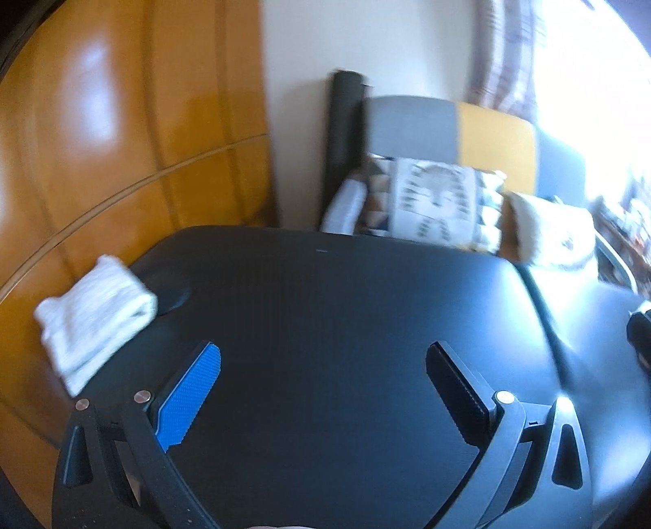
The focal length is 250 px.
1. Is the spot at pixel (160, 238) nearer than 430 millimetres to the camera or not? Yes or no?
no
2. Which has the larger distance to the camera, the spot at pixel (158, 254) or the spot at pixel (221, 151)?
the spot at pixel (221, 151)
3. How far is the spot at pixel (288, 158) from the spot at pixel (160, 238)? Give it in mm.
624 millimetres
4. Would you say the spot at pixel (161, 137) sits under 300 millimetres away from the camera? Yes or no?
no
